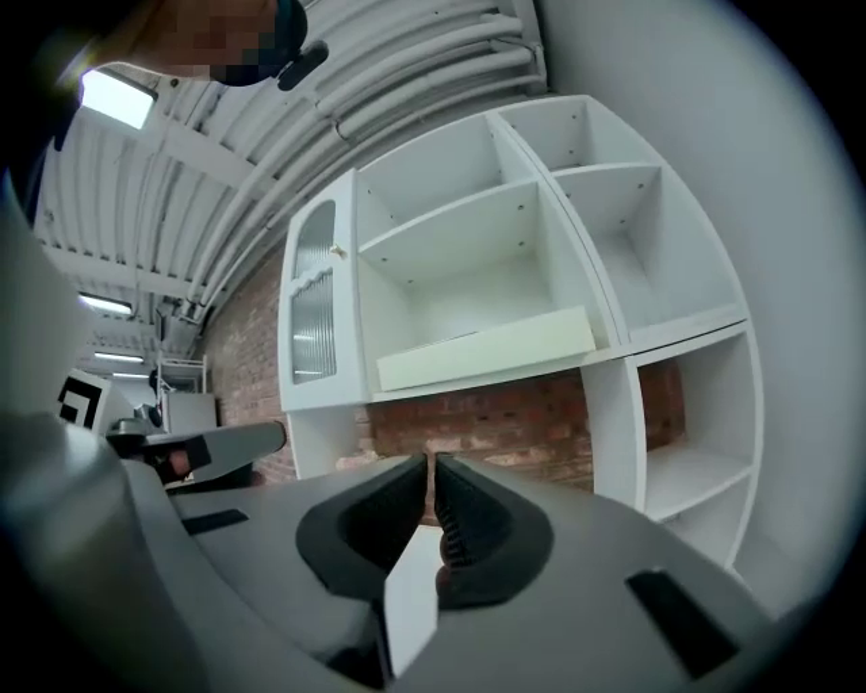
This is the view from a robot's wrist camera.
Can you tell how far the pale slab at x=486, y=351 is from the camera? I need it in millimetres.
272
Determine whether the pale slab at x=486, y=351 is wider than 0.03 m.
Yes.
